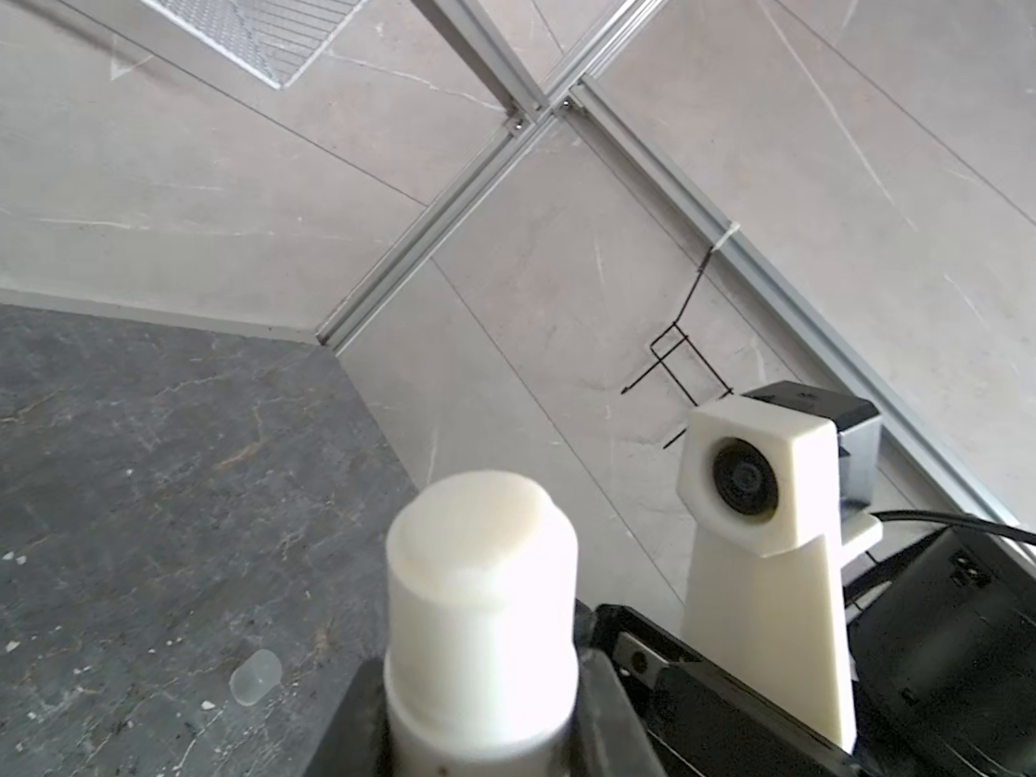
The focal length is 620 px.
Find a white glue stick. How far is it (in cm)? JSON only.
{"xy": [482, 634], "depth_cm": 6.6}
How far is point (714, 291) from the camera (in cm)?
72.3
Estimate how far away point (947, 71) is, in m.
0.643
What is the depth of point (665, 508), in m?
0.729
